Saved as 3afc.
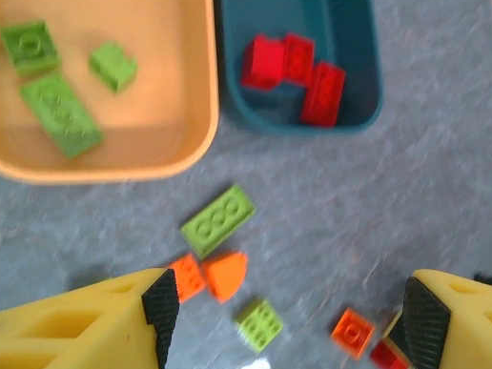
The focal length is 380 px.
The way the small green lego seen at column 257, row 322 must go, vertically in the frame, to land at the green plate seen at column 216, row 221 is up.
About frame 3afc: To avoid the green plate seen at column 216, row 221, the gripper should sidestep right.
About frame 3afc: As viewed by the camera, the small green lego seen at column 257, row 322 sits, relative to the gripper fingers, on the left.
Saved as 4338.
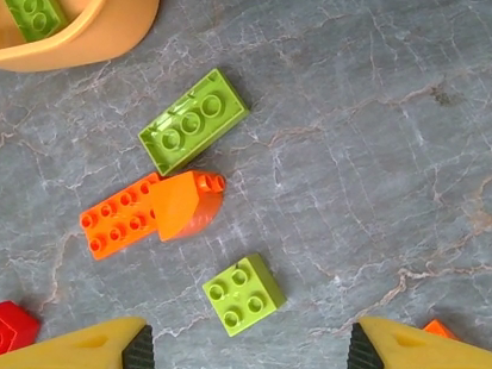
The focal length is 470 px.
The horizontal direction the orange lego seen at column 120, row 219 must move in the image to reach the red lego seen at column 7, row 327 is left.
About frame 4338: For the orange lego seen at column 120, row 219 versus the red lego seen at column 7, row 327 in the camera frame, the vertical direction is up.
